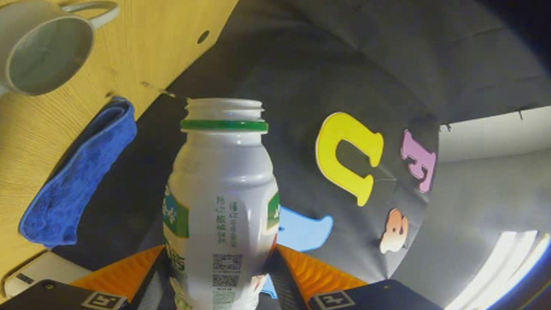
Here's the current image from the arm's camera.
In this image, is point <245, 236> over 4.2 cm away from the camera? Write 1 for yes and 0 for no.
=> 1
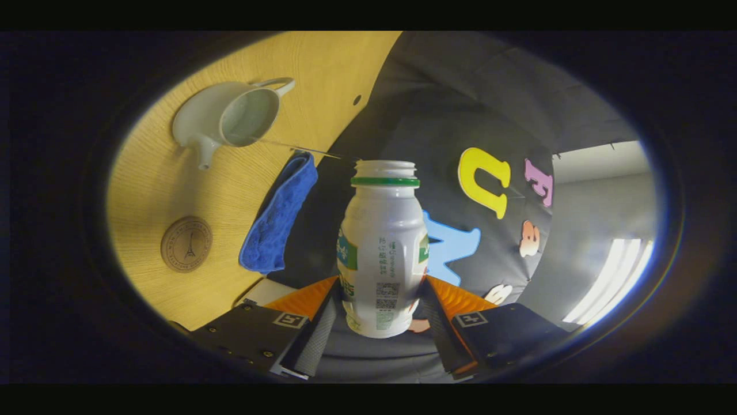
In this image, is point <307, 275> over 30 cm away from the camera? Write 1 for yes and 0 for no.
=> 1
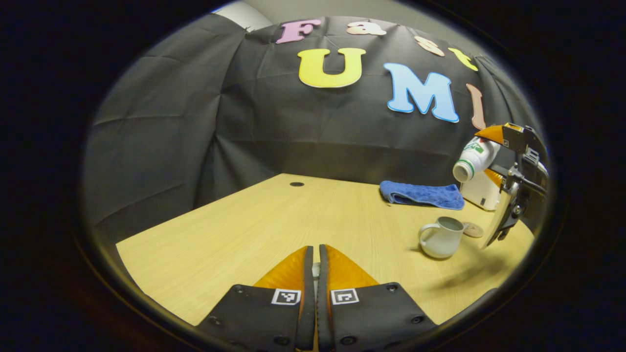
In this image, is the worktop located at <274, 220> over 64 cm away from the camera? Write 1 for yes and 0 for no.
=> 0
